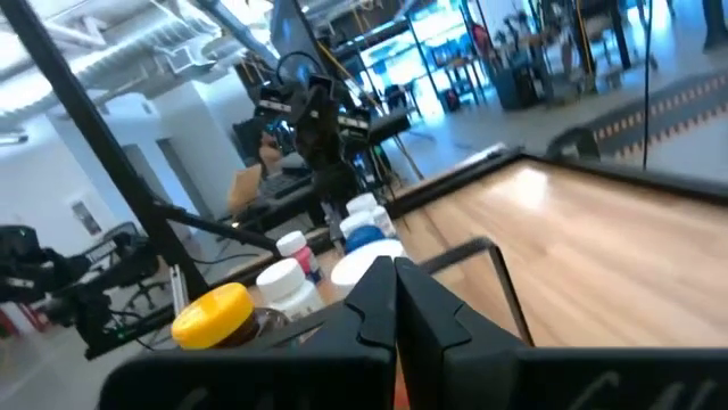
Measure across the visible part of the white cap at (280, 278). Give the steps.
Real span ≈ 4.3 cm
Edge pixels: (259, 290), (302, 268)
Span in pixels = √((302 − 259)² + (290 − 268)²) = 48 px
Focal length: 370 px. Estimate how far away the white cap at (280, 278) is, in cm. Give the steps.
Depth = focal length × real span / span in pixels = 370 × 4.3 / 48 = 33.1 cm
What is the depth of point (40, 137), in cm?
414.4
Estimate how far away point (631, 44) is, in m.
3.647
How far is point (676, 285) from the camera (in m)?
0.311
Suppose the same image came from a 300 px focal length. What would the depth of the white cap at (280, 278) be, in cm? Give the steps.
Depth = focal length × real span / span in pixels = 300 × 4.3 / 48 = 26.9 cm
